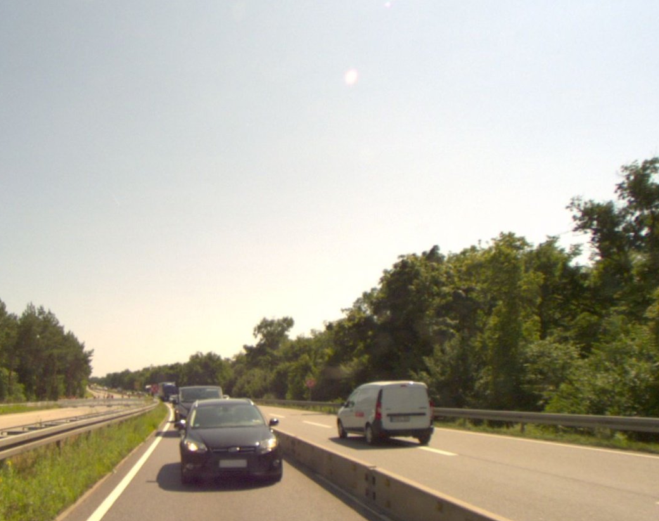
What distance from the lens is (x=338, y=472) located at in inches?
356

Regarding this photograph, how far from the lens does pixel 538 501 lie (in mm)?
8758

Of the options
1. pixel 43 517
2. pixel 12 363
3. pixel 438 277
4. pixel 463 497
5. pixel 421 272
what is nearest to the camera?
pixel 43 517

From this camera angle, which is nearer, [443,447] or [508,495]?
[508,495]

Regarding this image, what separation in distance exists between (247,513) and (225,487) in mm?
2321

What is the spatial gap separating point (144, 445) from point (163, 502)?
32.7ft

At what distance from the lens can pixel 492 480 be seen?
424 inches

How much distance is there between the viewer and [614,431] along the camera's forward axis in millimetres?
15827

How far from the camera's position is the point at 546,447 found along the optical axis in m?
16.6

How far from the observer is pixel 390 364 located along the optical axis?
43700mm

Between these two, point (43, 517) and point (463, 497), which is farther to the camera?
point (463, 497)

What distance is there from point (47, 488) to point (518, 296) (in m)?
26.5

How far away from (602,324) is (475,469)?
28.5 metres

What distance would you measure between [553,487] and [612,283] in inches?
1127

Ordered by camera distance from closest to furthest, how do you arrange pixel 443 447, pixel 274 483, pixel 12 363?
pixel 274 483 → pixel 443 447 → pixel 12 363

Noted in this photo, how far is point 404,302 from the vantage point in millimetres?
44626

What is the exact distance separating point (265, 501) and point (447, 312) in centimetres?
3963

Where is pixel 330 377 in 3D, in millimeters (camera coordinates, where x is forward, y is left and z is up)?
(61537, 176, -12190)

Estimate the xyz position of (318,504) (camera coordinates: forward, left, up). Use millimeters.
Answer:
(8197, 139, -3542)

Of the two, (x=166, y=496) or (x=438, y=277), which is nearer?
(x=166, y=496)

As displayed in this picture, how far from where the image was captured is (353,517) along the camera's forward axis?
7384 mm

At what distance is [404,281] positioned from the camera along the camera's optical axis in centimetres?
4454

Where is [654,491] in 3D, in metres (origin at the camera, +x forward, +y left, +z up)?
(9.86, -4.93, -3.66)
